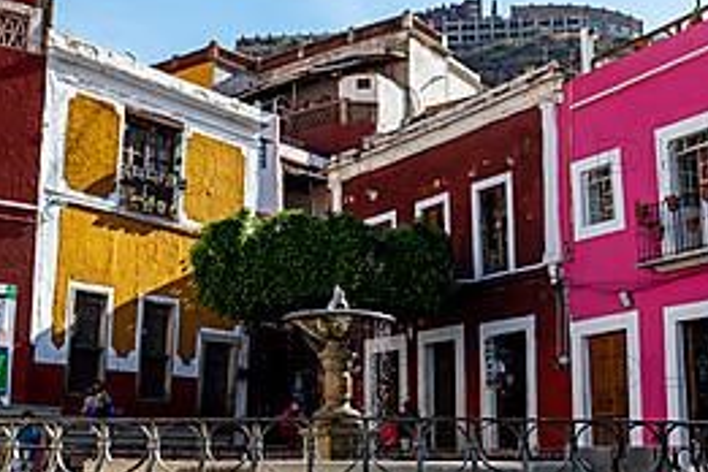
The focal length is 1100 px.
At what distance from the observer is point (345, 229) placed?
18302 mm

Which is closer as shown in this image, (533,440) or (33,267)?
(533,440)

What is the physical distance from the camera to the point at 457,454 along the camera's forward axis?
654cm

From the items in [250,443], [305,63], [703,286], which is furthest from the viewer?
[305,63]

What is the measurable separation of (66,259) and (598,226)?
30.5 feet

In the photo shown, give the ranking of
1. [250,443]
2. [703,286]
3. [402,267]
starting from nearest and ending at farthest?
1. [250,443]
2. [703,286]
3. [402,267]

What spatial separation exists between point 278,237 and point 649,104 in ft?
20.5

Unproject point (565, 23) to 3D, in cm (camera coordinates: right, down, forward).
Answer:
(1194, -1203, 6262)

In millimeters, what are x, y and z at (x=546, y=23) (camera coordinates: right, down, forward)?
(10868, -12037, 62617)

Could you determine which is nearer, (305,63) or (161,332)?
(161,332)

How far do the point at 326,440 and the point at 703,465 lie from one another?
351cm

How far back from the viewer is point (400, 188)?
70.8ft

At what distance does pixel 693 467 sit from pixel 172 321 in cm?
1622

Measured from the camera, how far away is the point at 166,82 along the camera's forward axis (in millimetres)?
21707

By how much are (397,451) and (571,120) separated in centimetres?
1219

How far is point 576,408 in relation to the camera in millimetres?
17196

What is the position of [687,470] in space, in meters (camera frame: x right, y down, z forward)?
(1.84, 1.29, 6.11)

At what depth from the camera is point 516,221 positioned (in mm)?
18721

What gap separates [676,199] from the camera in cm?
1592

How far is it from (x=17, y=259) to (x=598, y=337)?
988 centimetres

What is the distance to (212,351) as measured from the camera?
2210 centimetres

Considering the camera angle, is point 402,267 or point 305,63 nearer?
point 402,267

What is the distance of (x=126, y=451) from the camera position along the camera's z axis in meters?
6.24
